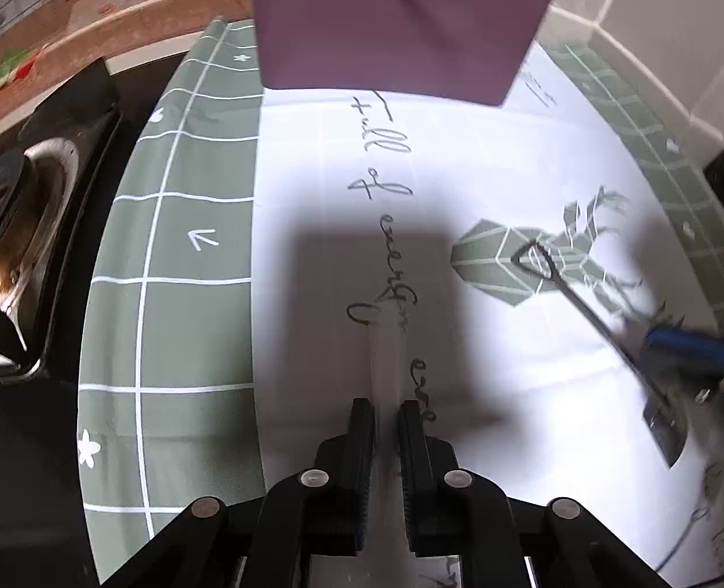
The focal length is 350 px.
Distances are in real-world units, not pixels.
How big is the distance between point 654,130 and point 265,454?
423 mm

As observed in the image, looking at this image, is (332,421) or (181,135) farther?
(181,135)

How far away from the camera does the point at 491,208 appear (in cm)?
17.8

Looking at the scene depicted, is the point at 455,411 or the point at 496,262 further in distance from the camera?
the point at 496,262

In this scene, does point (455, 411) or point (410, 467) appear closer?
point (410, 467)

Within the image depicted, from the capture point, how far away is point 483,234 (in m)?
0.169

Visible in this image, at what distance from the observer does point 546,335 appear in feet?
0.480

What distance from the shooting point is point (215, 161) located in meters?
0.174

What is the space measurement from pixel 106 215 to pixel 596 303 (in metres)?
0.267

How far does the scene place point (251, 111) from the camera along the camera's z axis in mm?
199

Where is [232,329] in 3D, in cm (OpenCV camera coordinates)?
(-5.3, 1.4, 13.8)

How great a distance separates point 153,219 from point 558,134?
273 mm

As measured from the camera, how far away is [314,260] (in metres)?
0.156

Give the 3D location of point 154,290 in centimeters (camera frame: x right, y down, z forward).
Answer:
(-9.0, -0.3, 13.4)

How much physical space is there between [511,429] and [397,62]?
220 millimetres

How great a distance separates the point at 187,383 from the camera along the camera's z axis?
123 mm

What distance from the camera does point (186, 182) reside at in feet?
0.528

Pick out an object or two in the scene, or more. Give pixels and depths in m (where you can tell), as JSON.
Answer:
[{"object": "clear plastic spoon", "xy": [385, 357]}, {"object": "table", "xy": [169, 296], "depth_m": 0.136}, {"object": "purple holder", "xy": [394, 43], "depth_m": 0.181}]
